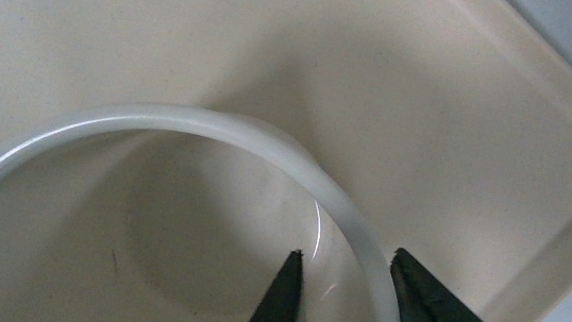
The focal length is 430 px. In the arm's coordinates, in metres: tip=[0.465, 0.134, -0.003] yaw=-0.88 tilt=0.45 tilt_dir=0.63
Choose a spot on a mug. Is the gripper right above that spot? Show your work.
Mug: pixel (167, 254)
Going straight down, the gripper lands at: (310, 210)
Error right in the image ≈ -0.054 m
Error up in the image ≈ -0.016 m
Image right, in the arm's axes = (cos(yaw), sin(yaw)) = (cos(-0.88), sin(-0.88)) = (0.637, -0.771)
Image up, in the arm's axes = (-sin(yaw), cos(yaw)) = (0.771, 0.637)
Move = error right * image right + error up * image up = -0.054 * (0.637, -0.771) + (-0.016) * (0.771, 0.637) = (-0.047, 0.031) m
Goal = tip + move = (0.465, 0.134) + (-0.047, 0.031) = (0.418, 0.165) m
Distance to move = sqrt((-0.047)^2 + 0.031^2) = 0.056 m
Lined up (within 0.02 m)? 0.056 >= 0.02, so no
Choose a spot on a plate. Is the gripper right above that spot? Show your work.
Plate: pixel (465, 94)
Going straight down, the gripper lands at: (310, 210)
Error right in the image ≈ 0.060 m
Error up in the image ≈ 0.045 m
Image right, in the arm's axes = (cos(yaw), sin(yaw)) = (cos(-0.88), sin(-0.88)) = (0.637, -0.771)
Image up, in the arm's axes = (-sin(yaw), cos(yaw)) = (0.771, 0.637)
Move = error right * image right + error up * image up = 0.060 * (0.637, -0.771) + 0.045 * (0.771, 0.637) = (0.073, -0.018) m
Goal = tip + move = (0.465, 0.134) + (0.073, -0.018) = (0.538, 0.116) m
Distance to move = sqrt(0.073^2 + (-0.018)^2) = 0.075 m
Lined up (within 0.02 m)? 0.075 >= 0.02, so no
